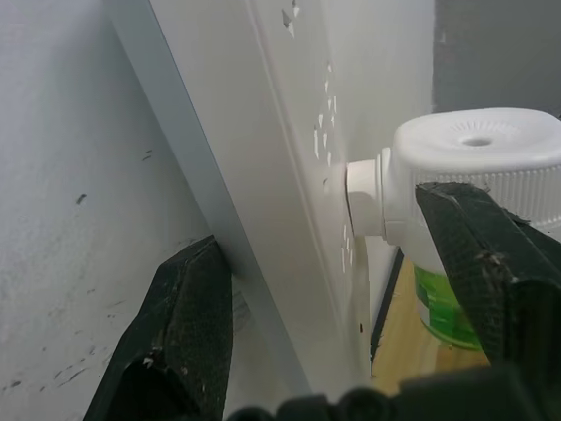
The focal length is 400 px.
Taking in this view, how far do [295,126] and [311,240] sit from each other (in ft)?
0.09

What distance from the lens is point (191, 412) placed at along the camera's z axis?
0.221 feet

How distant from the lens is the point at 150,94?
75mm

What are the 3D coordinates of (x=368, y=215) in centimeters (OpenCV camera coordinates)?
(3.1, 0.2, 13.8)

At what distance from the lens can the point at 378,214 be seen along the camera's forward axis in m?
0.14

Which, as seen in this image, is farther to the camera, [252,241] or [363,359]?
[363,359]

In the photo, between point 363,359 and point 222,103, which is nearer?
point 222,103

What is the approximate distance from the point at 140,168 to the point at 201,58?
0.132 feet

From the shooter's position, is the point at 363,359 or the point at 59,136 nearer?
the point at 59,136

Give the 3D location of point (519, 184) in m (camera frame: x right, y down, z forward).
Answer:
(0.065, -0.007, 0.104)

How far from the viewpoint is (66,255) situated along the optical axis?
8.9 cm

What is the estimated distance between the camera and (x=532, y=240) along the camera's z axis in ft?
0.22

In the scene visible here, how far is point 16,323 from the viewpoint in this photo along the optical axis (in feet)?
0.27

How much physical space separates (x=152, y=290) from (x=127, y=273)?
0.03m

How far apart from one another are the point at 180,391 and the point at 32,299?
4.1 centimetres

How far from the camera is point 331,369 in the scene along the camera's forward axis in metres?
0.12

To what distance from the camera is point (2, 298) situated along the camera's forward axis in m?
0.08

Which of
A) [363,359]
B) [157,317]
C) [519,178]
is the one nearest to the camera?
[157,317]

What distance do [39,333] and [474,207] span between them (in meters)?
0.09

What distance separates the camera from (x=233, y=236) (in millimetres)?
92

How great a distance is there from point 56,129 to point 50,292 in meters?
0.04

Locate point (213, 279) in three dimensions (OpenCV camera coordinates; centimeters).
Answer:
(-1.5, 1.5, 8.8)

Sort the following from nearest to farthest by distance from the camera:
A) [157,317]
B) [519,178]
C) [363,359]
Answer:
[157,317] < [519,178] < [363,359]
